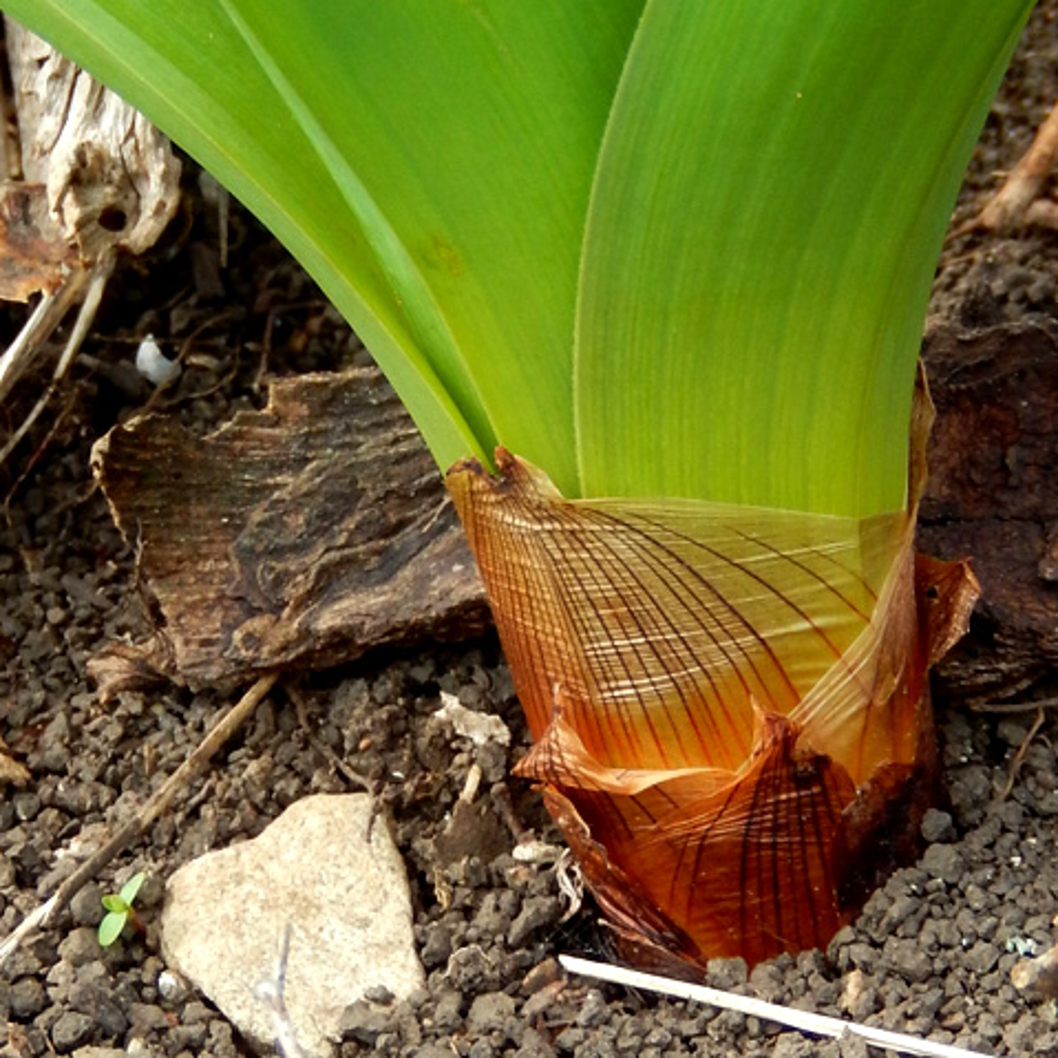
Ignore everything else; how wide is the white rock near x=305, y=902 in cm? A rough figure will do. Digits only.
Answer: 2
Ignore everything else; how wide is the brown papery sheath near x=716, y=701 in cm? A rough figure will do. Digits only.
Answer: 4
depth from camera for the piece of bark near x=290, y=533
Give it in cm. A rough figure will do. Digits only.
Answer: 30
